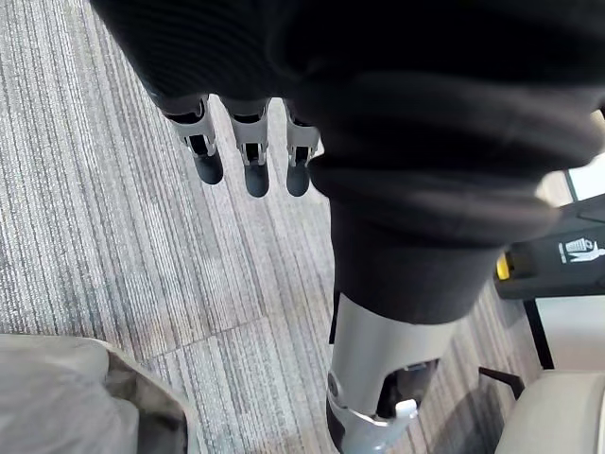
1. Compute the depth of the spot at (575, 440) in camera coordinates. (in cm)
~48.5cm.
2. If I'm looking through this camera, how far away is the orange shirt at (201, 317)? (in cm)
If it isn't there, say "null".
null
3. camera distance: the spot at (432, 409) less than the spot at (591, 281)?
Yes.
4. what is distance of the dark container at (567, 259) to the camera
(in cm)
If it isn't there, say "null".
~95.5cm.
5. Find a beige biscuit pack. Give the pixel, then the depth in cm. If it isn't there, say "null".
null
